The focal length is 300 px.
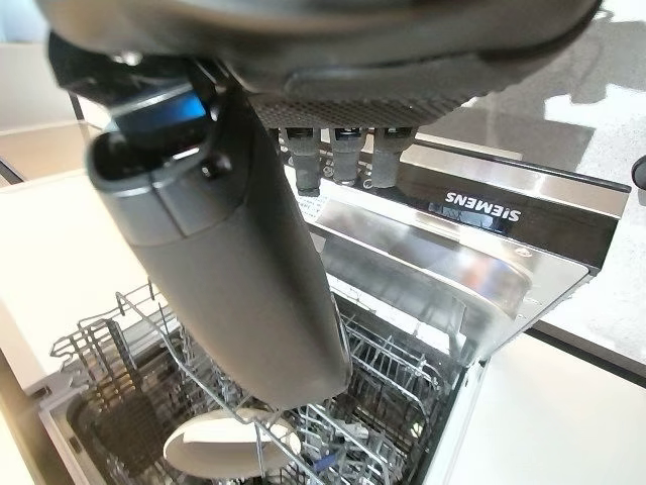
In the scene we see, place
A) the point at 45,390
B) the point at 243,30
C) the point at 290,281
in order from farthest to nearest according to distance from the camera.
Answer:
the point at 45,390, the point at 290,281, the point at 243,30

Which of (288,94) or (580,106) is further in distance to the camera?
(580,106)

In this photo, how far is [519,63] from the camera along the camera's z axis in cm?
4.9

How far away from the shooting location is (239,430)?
464 millimetres

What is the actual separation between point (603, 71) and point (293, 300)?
71.1 cm

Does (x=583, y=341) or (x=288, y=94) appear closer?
(x=288, y=94)

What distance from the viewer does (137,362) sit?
54.7 centimetres

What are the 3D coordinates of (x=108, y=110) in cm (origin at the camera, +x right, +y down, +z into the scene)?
(-3.4, -2.3, 4.9)

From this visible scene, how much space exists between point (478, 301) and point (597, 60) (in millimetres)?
574

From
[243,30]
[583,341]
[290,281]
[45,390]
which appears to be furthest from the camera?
[583,341]

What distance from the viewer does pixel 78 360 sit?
530 mm

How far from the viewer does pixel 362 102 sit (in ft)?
0.23

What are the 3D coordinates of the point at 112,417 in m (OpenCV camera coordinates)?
(-0.351, 0.275, 0.507)

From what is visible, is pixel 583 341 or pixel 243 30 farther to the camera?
pixel 583 341

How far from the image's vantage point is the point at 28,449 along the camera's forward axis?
0.41 m

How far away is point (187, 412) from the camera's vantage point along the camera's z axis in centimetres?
57.3

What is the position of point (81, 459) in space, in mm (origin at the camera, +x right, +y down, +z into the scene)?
(-344, 294, 429)

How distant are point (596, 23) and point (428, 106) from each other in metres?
0.67

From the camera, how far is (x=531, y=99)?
0.57m

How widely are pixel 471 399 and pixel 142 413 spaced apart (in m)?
0.59

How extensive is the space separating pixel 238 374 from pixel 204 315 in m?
0.03

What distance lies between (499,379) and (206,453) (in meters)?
0.54

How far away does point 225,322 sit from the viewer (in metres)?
0.07
